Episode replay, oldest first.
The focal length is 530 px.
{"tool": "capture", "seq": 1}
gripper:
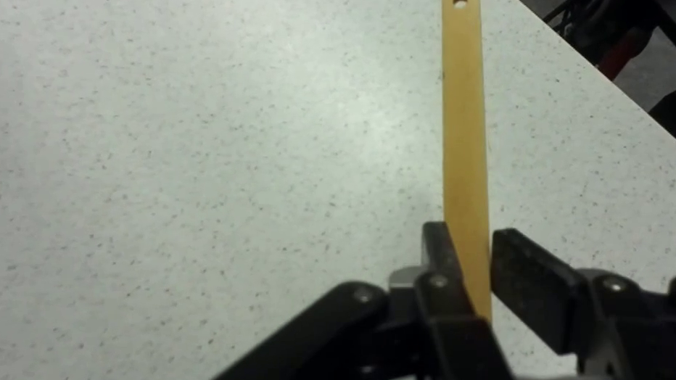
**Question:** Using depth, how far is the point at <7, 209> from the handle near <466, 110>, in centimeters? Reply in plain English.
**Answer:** About 23.3 centimeters.

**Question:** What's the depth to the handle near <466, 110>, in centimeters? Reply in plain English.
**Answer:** About 17.1 centimeters from the camera.

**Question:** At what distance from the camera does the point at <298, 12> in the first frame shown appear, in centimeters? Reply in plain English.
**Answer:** Maybe 30.7 centimeters.

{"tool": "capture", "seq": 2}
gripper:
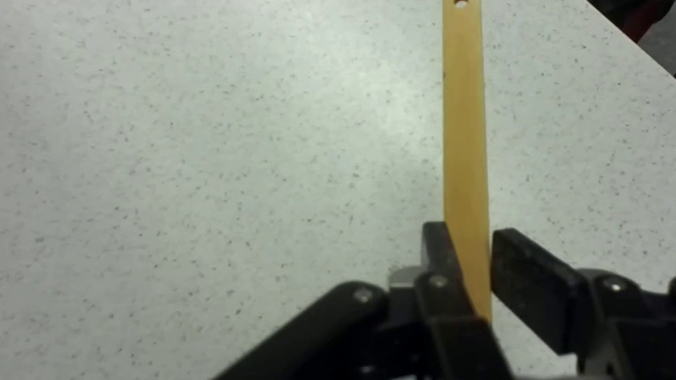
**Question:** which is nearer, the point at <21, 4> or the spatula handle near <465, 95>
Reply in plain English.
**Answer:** It looks like the spatula handle near <465, 95> is nearer.

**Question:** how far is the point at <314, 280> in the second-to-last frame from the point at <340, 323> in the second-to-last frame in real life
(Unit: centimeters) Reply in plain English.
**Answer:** It comes to 14.7 centimeters.

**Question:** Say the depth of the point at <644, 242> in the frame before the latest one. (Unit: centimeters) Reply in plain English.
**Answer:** Roughly 25.2 centimeters from the viewpoint.

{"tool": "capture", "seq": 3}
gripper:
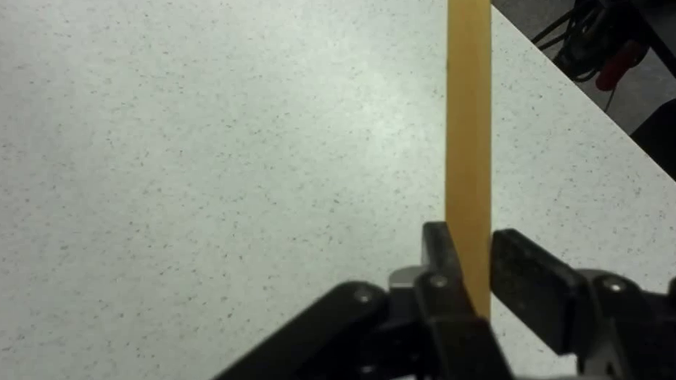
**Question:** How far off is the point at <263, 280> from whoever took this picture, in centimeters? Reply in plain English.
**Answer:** Somewhere near 29.7 centimeters.

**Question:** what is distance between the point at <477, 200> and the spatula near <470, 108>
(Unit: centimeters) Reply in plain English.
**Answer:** Roughly 2.8 centimeters.

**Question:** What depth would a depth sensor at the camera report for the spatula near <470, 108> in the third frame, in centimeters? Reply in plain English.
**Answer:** That's 15.9 centimeters.

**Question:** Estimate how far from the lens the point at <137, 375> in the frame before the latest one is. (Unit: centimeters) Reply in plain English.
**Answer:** It's roughly 24.5 centimeters from the lens.

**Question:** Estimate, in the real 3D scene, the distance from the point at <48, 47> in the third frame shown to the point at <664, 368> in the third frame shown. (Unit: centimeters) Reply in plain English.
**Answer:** The distance is about 38.2 centimeters.

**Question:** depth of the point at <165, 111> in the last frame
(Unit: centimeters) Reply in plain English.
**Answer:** I'd say 33.5 centimeters.

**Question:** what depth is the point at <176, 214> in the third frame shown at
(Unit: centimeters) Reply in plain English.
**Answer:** Around 31.3 centimeters.

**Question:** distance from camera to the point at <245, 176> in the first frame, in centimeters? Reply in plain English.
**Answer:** I'd say 27.5 centimeters.

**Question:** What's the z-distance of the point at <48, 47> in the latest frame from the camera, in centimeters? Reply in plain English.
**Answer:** It's 35.6 centimeters away.

